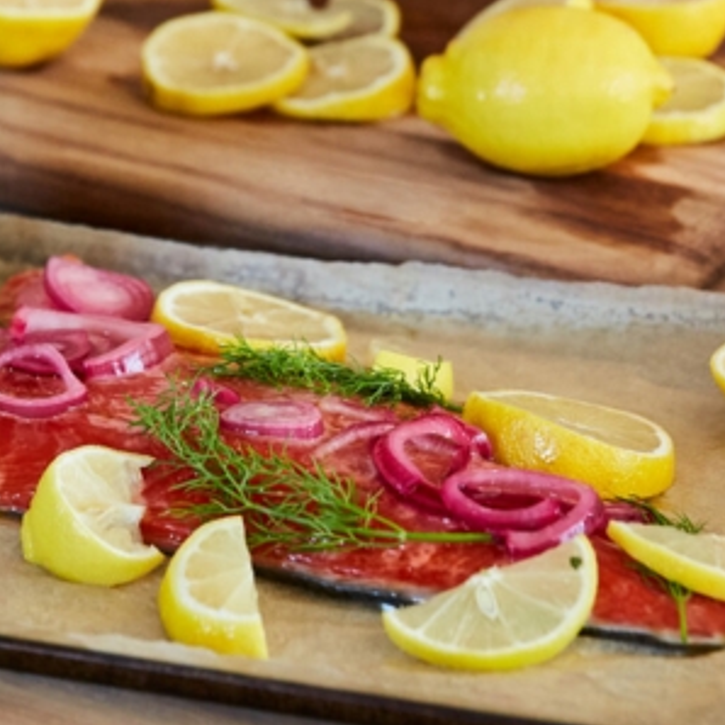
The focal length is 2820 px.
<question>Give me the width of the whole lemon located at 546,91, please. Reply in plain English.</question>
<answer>About 2.4 inches.</answer>
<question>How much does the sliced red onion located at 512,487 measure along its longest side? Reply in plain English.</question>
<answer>1.8 inches end to end.</answer>
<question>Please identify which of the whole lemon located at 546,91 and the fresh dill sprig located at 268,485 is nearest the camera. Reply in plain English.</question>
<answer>Pretty sure it's the fresh dill sprig.</answer>
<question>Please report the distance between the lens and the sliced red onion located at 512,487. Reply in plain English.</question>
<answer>The depth is 32.8 inches.</answer>
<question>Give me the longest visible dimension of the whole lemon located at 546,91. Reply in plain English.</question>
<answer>3.6 inches or so.</answer>
